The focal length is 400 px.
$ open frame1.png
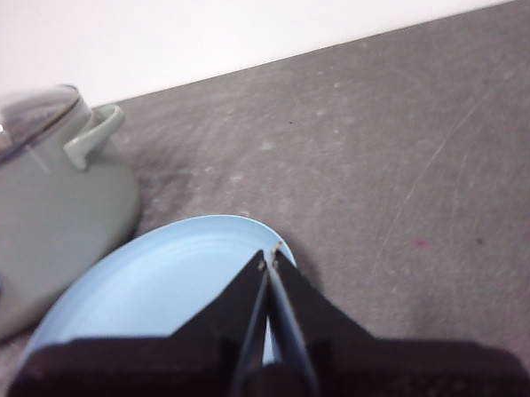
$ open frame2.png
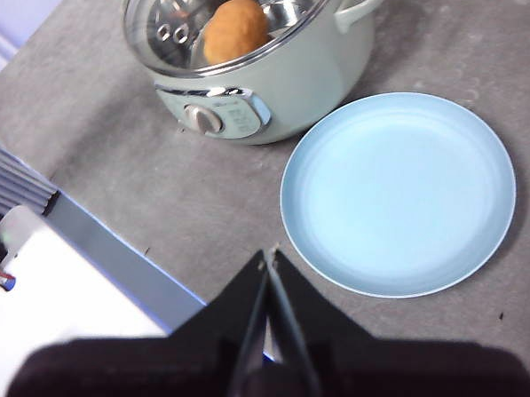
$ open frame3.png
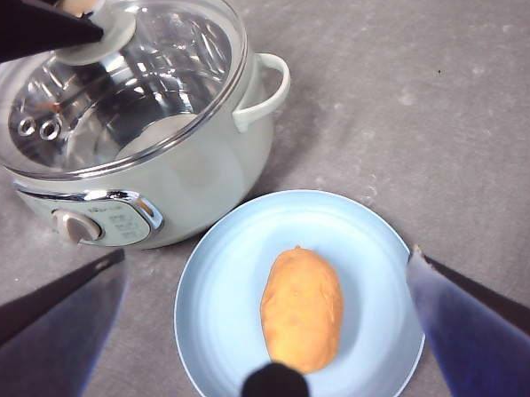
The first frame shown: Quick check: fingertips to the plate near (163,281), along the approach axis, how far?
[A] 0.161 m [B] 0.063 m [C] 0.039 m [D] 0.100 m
A

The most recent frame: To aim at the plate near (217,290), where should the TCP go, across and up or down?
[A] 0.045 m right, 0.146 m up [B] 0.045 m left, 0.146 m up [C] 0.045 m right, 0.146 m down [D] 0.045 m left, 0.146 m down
D

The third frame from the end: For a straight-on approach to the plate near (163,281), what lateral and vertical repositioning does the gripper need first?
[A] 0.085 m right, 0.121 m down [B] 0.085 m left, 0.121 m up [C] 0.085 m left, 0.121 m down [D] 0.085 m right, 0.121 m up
C

